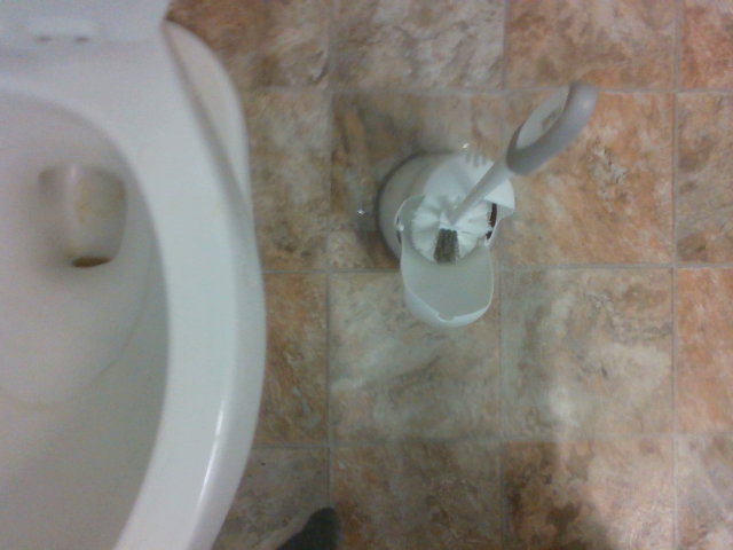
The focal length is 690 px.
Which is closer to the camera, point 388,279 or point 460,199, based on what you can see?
point 460,199

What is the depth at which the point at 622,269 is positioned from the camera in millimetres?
782

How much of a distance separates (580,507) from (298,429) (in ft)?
1.074

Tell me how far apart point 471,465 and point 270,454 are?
0.223m

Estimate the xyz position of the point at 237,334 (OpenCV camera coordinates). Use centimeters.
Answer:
(-7.9, 4.0, 42.0)

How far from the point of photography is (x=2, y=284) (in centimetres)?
60.2

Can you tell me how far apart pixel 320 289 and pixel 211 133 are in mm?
343

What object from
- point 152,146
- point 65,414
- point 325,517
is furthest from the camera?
point 325,517

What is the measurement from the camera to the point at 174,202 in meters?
0.421

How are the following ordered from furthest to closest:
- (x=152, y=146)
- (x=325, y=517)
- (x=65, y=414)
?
1. (x=325, y=517)
2. (x=65, y=414)
3. (x=152, y=146)

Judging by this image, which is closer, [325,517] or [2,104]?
[2,104]

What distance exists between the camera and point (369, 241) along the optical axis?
773 mm

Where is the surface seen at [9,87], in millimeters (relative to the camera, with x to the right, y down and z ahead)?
(-218, -110, 426)

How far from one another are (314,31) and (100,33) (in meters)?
0.425

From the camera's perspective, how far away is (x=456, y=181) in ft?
1.968

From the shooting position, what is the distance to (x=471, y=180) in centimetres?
59.9

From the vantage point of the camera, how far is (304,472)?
2.529 feet

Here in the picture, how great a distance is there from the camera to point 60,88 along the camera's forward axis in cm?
42.5

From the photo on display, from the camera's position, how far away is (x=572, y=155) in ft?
2.554

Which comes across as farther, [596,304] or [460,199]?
[596,304]

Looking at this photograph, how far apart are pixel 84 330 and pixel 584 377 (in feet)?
1.715

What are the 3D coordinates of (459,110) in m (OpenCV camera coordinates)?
(0.102, -0.176, 0.776)

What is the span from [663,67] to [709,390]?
1.199ft
